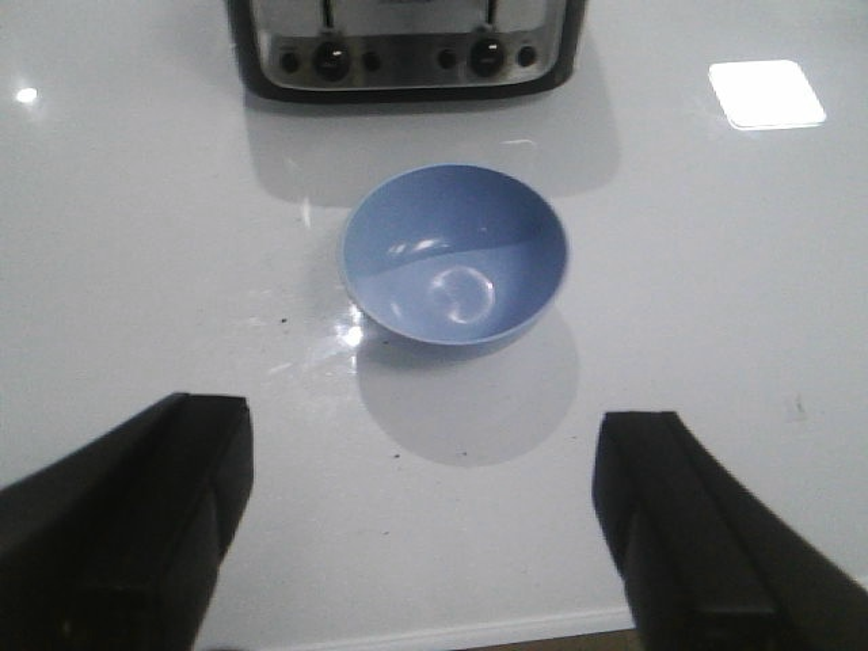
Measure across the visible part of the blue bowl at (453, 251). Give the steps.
Physical size ≈ 13.1 cm
Opposite edges: (341, 254), (566, 254)
Size in the image = 566 - 341 = 225 px
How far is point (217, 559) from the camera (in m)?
0.095
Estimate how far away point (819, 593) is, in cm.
7.0
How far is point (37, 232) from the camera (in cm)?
46.7
